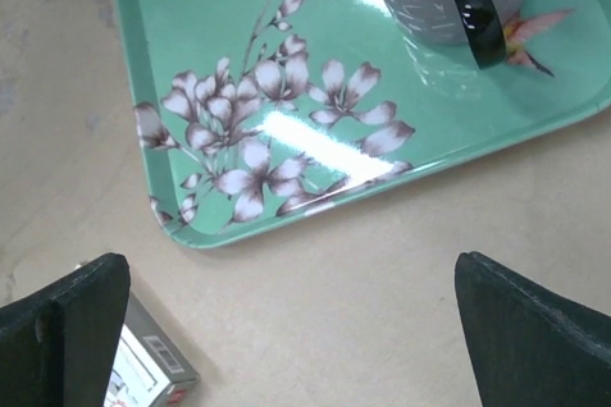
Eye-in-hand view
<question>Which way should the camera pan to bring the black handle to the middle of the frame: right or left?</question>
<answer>right</answer>
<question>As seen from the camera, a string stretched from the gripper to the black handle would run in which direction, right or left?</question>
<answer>right</answer>
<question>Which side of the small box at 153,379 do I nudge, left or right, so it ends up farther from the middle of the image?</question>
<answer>right</answer>
